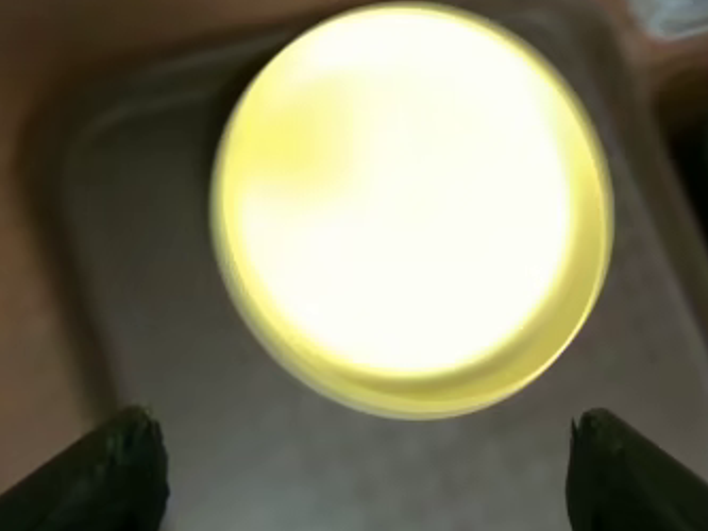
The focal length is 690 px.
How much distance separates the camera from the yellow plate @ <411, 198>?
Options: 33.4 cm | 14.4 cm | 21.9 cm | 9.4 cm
33.4 cm
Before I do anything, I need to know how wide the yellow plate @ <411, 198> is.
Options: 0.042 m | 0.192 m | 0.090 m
0.192 m
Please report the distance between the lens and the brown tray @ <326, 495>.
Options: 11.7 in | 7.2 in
11.7 in
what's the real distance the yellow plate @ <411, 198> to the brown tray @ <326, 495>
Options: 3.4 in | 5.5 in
5.5 in
